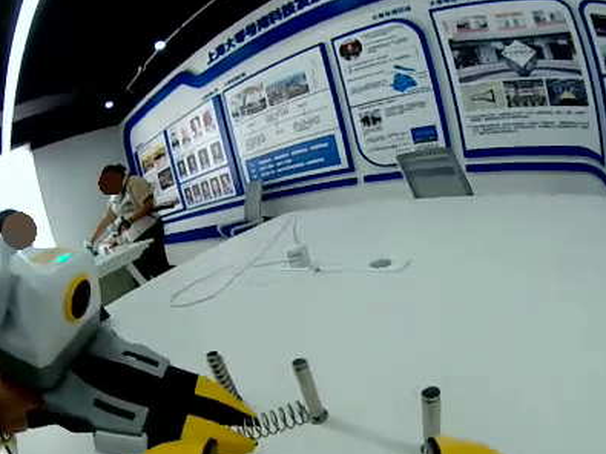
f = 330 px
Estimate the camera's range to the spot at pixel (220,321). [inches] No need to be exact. Its depth is about 18 inches.
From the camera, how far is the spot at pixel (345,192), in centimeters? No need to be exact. I'd say 255 centimeters.
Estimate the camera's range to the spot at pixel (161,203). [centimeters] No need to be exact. 423 centimeters from the camera.
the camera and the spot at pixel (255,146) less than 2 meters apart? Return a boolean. false
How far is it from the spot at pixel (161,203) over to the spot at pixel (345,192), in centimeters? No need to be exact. I'd say 286 centimeters.
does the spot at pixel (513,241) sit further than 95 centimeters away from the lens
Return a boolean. false
